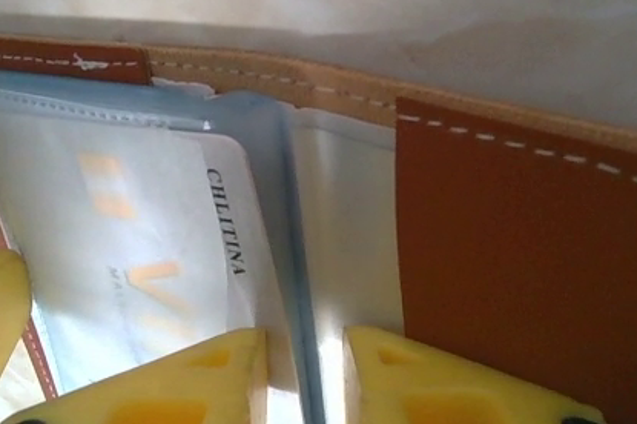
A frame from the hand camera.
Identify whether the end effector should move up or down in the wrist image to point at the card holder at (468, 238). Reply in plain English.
In my own camera frame, to point at the card holder at (468, 238) I have to go up.

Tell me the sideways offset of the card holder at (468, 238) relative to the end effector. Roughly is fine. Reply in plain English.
The TCP must translate sideways to align with the card holder at (468, 238), by 0.02 metres right.

